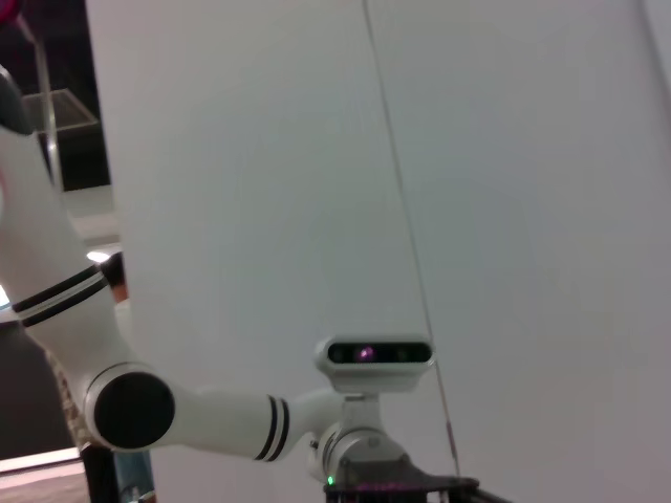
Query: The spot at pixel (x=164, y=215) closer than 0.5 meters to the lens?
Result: No
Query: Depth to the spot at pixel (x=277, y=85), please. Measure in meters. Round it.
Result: 0.92 meters
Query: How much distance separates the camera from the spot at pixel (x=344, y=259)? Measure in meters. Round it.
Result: 0.88 meters
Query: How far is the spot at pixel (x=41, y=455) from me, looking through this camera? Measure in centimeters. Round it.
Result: 362 centimeters
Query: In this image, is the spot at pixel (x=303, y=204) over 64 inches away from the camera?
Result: No
